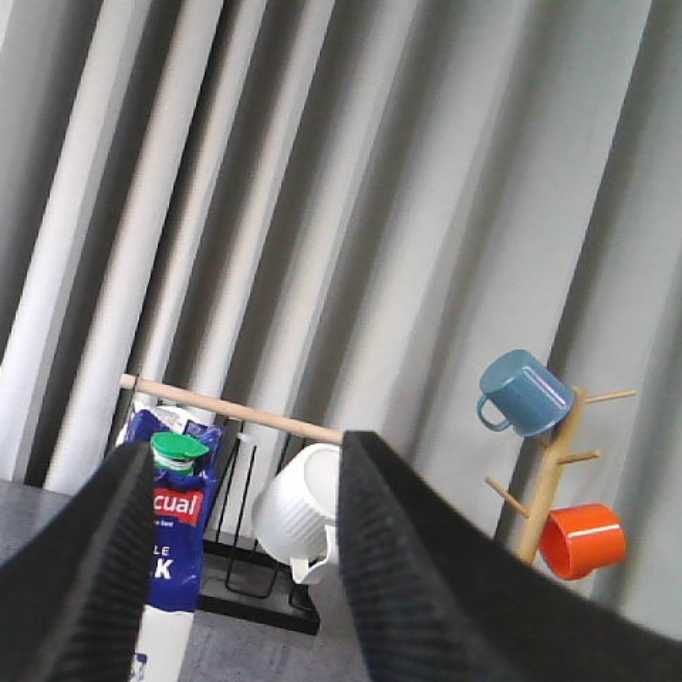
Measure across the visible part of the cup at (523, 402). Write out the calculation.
Physical span ≈ 9.3 cm
Endpoints: (485, 370), (551, 426)
Span in the image = √((551 - 485)² + (426 - 370)²) = 87 px
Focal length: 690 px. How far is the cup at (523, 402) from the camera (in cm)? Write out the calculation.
Depth = focal length × physical span / span in the image = 690 × 9.3 / 87 = 73.8 cm
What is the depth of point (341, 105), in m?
0.85
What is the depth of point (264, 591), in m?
0.69
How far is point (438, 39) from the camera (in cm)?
85.1
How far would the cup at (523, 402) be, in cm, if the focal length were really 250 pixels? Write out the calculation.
Depth = focal length × physical span / span in the image = 250 × 9.3 / 87 = 26.7 cm
